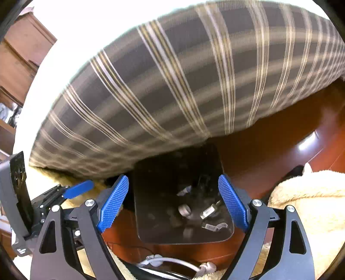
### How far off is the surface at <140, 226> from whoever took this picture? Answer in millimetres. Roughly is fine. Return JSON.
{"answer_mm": 236}

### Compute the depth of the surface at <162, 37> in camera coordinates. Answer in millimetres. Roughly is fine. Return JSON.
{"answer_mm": 63}

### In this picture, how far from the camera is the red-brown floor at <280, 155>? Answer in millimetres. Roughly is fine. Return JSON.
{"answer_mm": 302}

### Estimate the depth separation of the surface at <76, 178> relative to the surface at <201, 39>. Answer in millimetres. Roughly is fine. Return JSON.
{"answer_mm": 194}

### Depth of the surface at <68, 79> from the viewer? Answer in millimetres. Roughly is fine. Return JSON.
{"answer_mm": 70}

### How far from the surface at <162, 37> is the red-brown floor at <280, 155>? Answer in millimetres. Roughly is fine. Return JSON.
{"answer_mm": 426}

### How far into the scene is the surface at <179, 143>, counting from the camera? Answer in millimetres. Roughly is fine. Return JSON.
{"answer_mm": 184}

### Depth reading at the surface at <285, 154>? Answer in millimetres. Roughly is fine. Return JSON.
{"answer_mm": 296}

